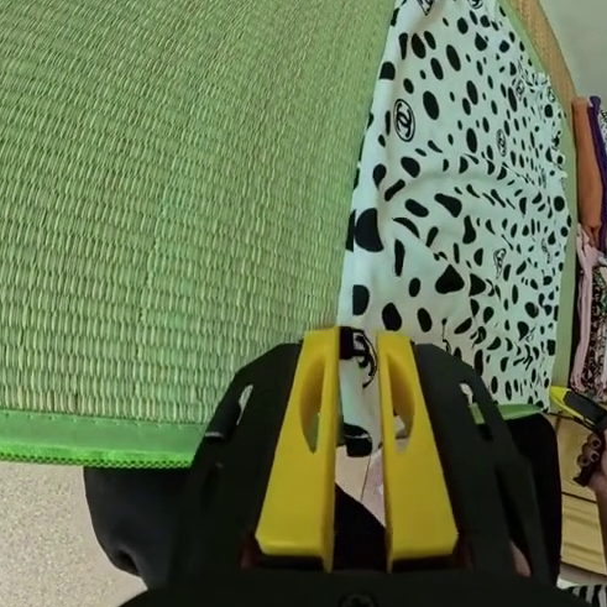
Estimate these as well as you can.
Q: Quick one: depth of the surface at (x=565, y=296)? Measure in millimeters. Tell me briefly.
A: Around 1072 millimeters.
Q: Which one is farther, camera-wise: the surface at (x=192, y=369) or the surface at (x=385, y=219)? Tell me briefly.
A: The more distant is the surface at (x=385, y=219).
Q: Is the surface at (x=398, y=304) at less than 200 millimeters from the camera? Reply YES or NO.
A: NO
Q: How far away from the viewer does the surface at (x=339, y=155) sit? Measure in millimeters. Tell me briefly.
A: Maybe 357 millimeters.
Q: Which is at less depth: the surface at (x=90, y=193) or the surface at (x=390, y=68)? Tell me briefly.
A: The surface at (x=90, y=193) is closest.
Q: Can you estimate how far the surface at (x=339, y=155) is from the surface at (x=390, y=68)? Measure in millimeters. Tell me briefly.
A: My estimate is 154 millimeters.
Q: If I drew a straight line from the surface at (x=565, y=296) to the surface at (x=90, y=193), how long would it be? Measure in millimeters. Tell me briefly.
A: Around 1412 millimeters, point to point.
Q: What distance separates the surface at (x=192, y=369) from the surface at (x=385, y=219)? Measure in millimeters. Tell me briefly.
A: The distance is about 258 millimeters.
